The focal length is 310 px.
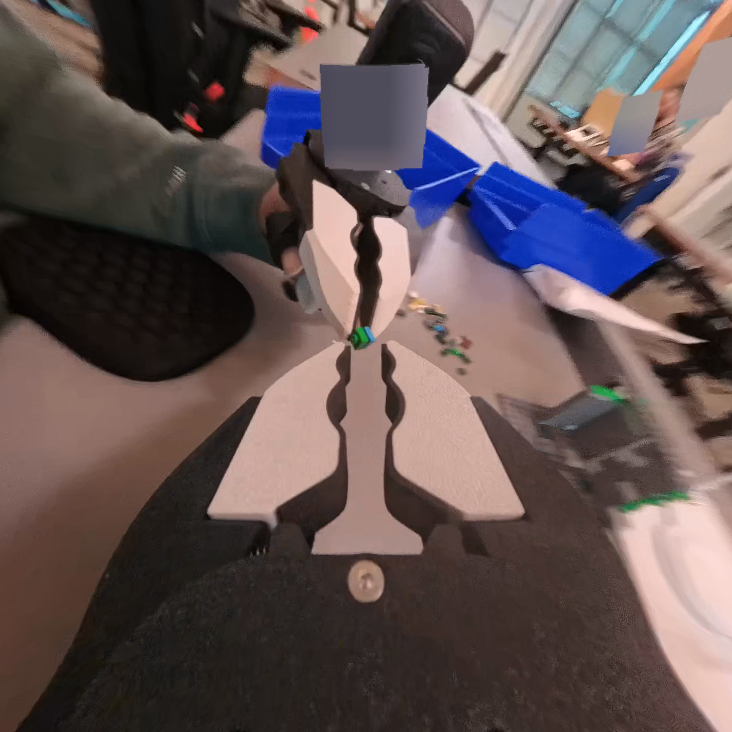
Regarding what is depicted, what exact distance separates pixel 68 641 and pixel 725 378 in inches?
95.74

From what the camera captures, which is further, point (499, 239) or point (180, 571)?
point (499, 239)

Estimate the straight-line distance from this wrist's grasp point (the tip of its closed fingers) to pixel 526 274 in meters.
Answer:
0.542

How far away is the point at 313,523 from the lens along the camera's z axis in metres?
0.071

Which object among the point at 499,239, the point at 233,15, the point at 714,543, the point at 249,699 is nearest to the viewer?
the point at 249,699

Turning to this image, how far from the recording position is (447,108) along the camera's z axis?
1.053 m

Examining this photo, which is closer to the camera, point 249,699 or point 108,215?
point 249,699

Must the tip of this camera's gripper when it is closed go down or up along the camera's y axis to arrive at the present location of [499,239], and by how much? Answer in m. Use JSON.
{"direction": "up", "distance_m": 0.213}

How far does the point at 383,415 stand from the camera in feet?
0.886

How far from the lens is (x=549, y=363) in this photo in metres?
0.426

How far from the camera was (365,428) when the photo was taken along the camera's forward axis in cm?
25.5

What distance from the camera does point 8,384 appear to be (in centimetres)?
18.2

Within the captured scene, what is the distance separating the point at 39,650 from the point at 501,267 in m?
0.654

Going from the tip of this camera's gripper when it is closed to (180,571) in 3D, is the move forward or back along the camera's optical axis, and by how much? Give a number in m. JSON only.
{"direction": "back", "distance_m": 0.090}

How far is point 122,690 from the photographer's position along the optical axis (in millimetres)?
39

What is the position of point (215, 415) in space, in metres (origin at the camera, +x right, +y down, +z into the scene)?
(-0.106, 0.035, 0.217)

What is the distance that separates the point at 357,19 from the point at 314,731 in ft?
10.675

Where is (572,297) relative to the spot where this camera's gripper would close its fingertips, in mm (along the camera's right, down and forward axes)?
(286, -86, 282)

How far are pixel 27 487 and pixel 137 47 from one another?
1206mm

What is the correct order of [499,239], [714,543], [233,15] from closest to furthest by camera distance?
[714,543] → [499,239] → [233,15]

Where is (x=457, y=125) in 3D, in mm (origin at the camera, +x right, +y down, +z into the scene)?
(279, -734, 937)

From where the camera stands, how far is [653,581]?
0.265 meters

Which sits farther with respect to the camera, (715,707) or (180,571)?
(715,707)

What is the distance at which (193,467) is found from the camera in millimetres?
73

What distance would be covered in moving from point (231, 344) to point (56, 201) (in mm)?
160

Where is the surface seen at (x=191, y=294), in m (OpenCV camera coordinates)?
(-0.141, -0.057, 0.247)
